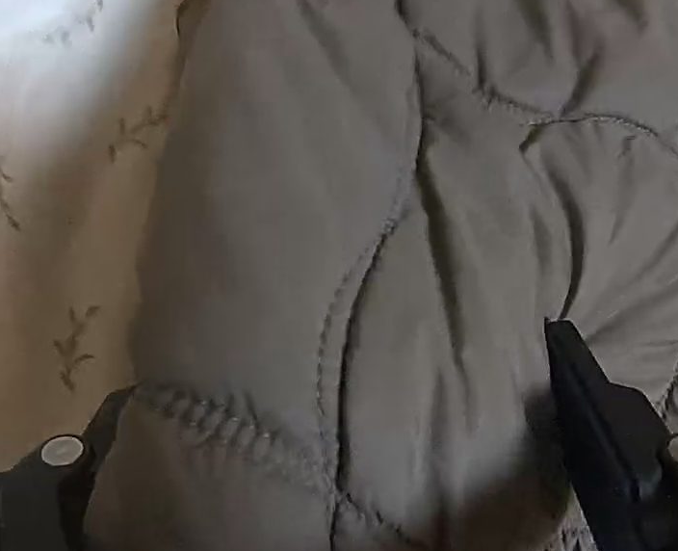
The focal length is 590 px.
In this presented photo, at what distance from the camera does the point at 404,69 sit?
0.409 ft

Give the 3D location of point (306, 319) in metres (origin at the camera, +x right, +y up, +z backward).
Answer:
(-0.005, -0.007, -0.097)

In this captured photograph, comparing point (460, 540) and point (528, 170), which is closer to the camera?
point (460, 540)

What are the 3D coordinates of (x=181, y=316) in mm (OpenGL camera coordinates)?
(-26, -7, -96)

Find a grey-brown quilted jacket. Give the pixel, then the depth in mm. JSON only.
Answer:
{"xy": [534, 148], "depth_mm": 121}

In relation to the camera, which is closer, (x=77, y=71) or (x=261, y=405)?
(x=261, y=405)

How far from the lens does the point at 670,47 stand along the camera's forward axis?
0.464 ft

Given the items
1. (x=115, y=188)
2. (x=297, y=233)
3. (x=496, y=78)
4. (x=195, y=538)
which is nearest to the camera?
(x=195, y=538)

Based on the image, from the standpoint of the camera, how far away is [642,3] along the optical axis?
5.63 inches

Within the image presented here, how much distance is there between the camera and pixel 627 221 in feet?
0.396

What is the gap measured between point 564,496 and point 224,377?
6.2 cm

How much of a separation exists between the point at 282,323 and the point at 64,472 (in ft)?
0.139

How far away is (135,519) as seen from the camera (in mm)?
80

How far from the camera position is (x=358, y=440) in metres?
0.093

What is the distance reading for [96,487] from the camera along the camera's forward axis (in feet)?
0.267

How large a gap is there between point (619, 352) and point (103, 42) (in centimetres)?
18.9

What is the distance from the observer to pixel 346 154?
0.359 ft

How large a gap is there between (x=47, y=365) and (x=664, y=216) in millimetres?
168
